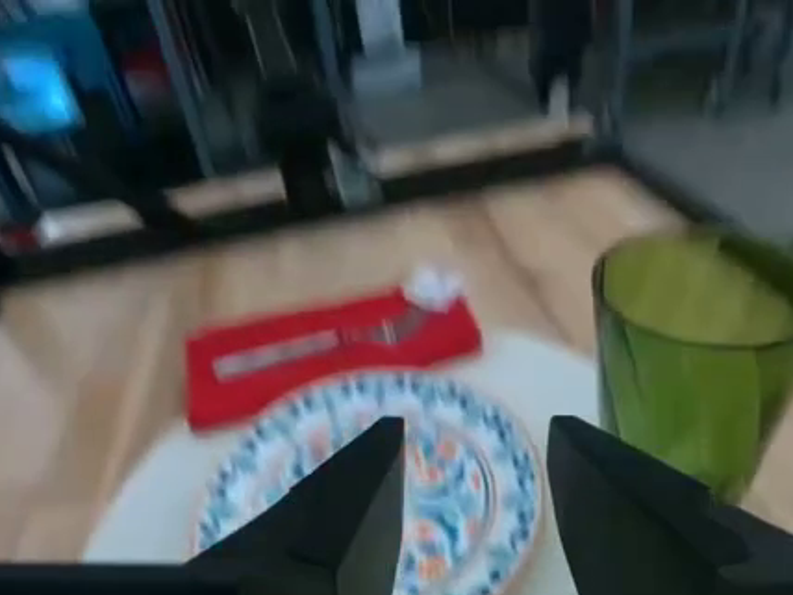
the blue-and-orange patterned plate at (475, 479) left/right from fingers = right: 0.9 in
vertical TCP jog to the blue-and-orange patterned plate in wrist frame = down: 5.8 in
tool tip to the blue-and-orange patterned plate along axis = 8.2 in
